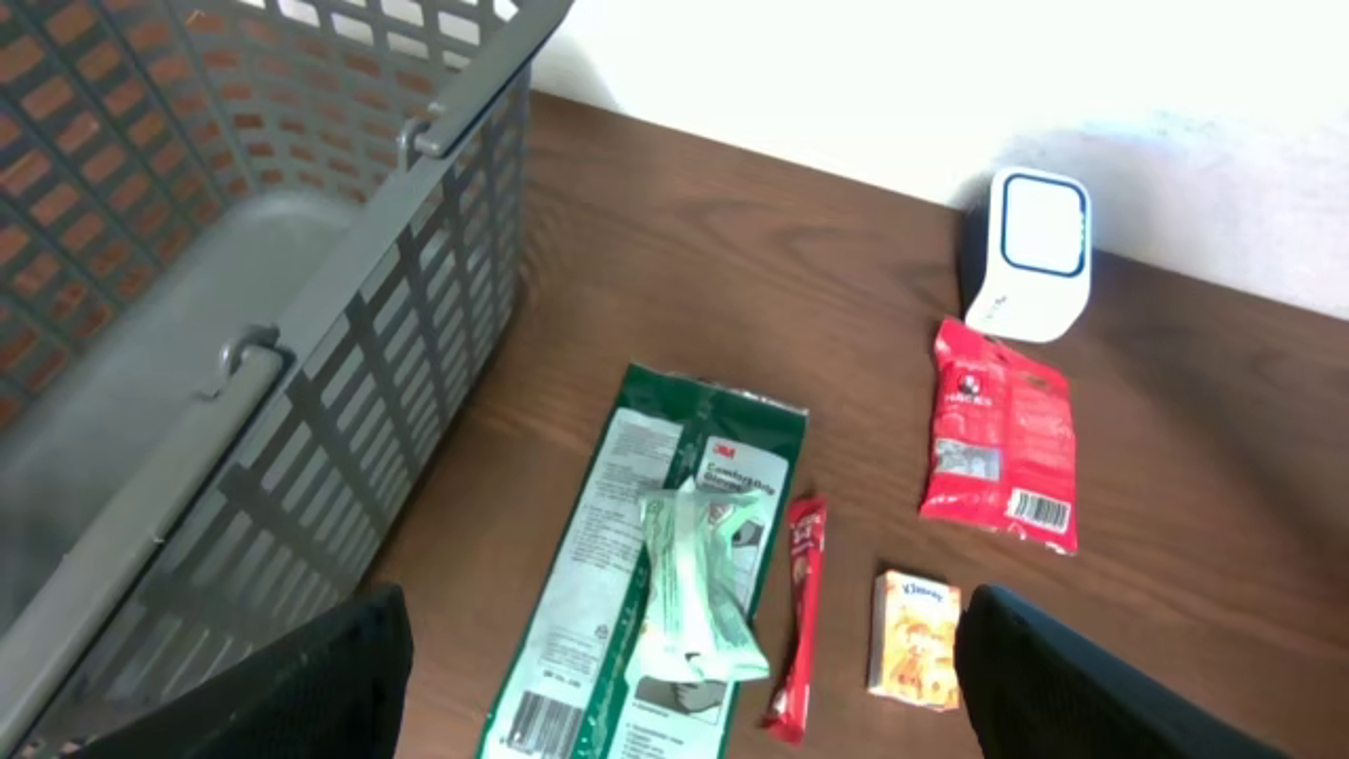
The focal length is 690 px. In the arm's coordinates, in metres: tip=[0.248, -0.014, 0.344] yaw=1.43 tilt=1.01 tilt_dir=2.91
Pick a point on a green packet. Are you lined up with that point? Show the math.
Green packet: pixel (578, 709)
Spot straight below the gripper: (580, 748)
Gap right in the picture: about -0.003 m
Gap up in the picture: about 0.020 m
Picture right, in the arm's axes = (cos(yaw), sin(yaw)) = (cos(1.43), sin(1.43)) = (0.140, 0.990)
Picture up, in the arm's axes = (-sin(yaw), cos(yaw)) = (-0.990, 0.140)
Move = gap right * picture right + gap up * picture up = -0.003 * (0.140, 0.990) + 0.020 * (-0.990, 0.140) = (-0.020, 0.000) m
Goal = tip + move = (0.248, -0.014) + (-0.020, 0.000) = (0.228, -0.014) m
Distance to move = sqrt((-0.020)^2 + 0.000^2) = 0.02000 m
Lined up (within 0.02 m)? 0.02000 >= 0.02, so no
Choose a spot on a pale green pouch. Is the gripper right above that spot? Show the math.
Pale green pouch: pixel (696, 639)
Spot straight below the gripper: (580, 748)
Gap right in the picture: about 0.060 m
Gap up in the picture: about 0.054 m
Picture right, in the arm's axes = (cos(yaw), sin(yaw)) = (cos(1.43), sin(1.43)) = (0.140, 0.990)
Picture up, in the arm's axes = (-sin(yaw), cos(yaw)) = (-0.990, 0.140)
Move = gap right * picture right + gap up * picture up = 0.060 * (0.140, 0.990) + 0.054 * (-0.990, 0.140) = (-0.045, 0.067) m
Goal = tip + move = (0.248, -0.014) + (-0.045, 0.067) = (0.203, 0.053) m
Distance to move = sqrt((-0.045)^2 + 0.067^2) = 0.081 m
Lined up (within 0.02 m)? 0.081 >= 0.02, so no
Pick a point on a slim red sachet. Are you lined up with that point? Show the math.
Slim red sachet: pixel (785, 719)
Spot straight below the gripper: (580, 748)
Gap right in the picture: about 0.117 m
Gap up in the picture: about 0.016 m
Picture right, in the arm's axes = (cos(yaw), sin(yaw)) = (cos(1.43), sin(1.43)) = (0.140, 0.990)
Picture up, in the arm's axes = (-sin(yaw), cos(yaw)) = (-0.990, 0.140)
Move = gap right * picture right + gap up * picture up = 0.117 * (0.140, 0.990) + 0.016 * (-0.990, 0.140) = (0.001, 0.118) m
Goal = tip + move = (0.248, -0.014) + (0.001, 0.118) = (0.249, 0.104) m
Distance to move = sqrt(0.001^2 + 0.118^2) = 0.118 m
Lined up (within 0.02 m)? 0.118 >= 0.02, so no
